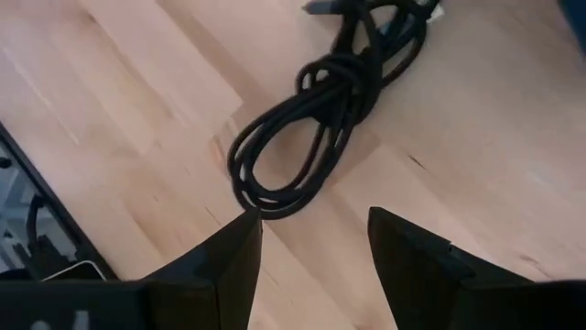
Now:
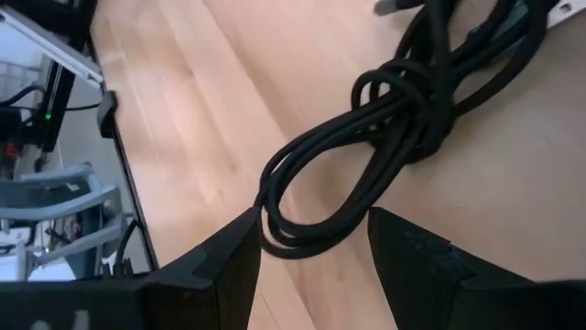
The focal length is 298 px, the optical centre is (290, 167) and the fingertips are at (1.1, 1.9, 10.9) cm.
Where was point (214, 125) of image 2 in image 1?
[138, 74]
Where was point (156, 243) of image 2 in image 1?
[76, 212]
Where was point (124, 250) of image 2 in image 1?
[35, 229]
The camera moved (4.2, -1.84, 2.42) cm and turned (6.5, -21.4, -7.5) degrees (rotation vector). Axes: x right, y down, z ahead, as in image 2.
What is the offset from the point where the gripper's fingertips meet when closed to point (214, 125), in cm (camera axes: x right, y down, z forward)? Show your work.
In image 1: (138, 74)
Lens distortion: small
Without the rotation = (138, 74) rotated by (-6.5, 21.4, 7.5) degrees = (272, 108)
Shift in x = 272 - 214 = 58 px
Pixels from centre = 272 - 290 = -18 px
Depth = (focal length × move right - pixels from centre × move ahead) / shift = (298 × 4.2 - (-18) × 2.42) / 58 = (1251.6 - (-43.56)) / 58 = 1295.16 / 58 = 22.3 cm
Right of the camera = (x - centre x) × depth / focal length = (214 - 290) × 22.3 / 298 = -5.7 cm
Down from the camera = (y - centre y) × depth / focal length = (125 - 167) × 22.3 / 298 = -3.1 cm
Offset = (right, down, depth) - fingertips = (-5.7, -3.1, 22.3) - (1.1, 1.9, 10.9) = (-6.8, -5.0, 11.4) cm
If I closed now, would that point be between the fingertips? no
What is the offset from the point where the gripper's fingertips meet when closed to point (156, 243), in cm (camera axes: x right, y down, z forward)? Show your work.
In image 1: (76, 212)
Lens distortion: small
Without the rotation = (76, 212) rotated by (-6.5, 21.4, 7.5) degrees = (207, 219)
Shift in x = 207 - 156 = 51 px
Pixels from centre = 207 - 290 = -83 px
Depth = (focal length × move right - pixels from centre × move ahead) / shift = (298 × 4.2 - (-83) × 2.42) / 51 = (1251.6 - (-200.86)) / 51 = 1452.46 / 51 = 28.5 cm
Right of the camera = (x - centre x) × depth / focal length = (156 - 290) × 28.5 / 298 = -12.8 cm
Down from the camera = (y - centre y) × depth / focal length = (243 - 167) × 28.5 / 298 = 7.3 cm
Offset = (right, down, depth) - fingertips = (-12.8, 7.3, 28.5) - (1.1, 1.9, 10.9) = (-13.9, 5.4, 17.6) cm
If I closed now, would that point be between the fingertips? no
